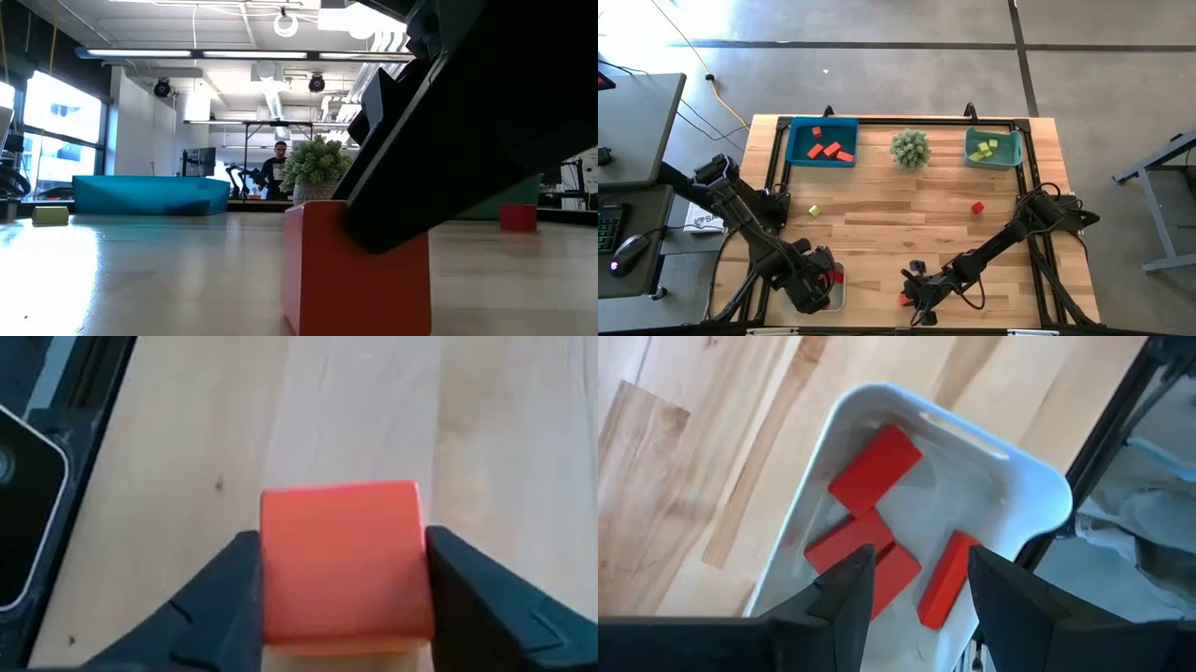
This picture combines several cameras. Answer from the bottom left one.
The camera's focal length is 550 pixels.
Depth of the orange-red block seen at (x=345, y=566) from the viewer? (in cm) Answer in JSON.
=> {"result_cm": 10.3}
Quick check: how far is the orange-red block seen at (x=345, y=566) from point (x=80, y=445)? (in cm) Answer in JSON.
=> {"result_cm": 9.1}
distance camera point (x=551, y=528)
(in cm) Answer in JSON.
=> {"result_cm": 12.5}
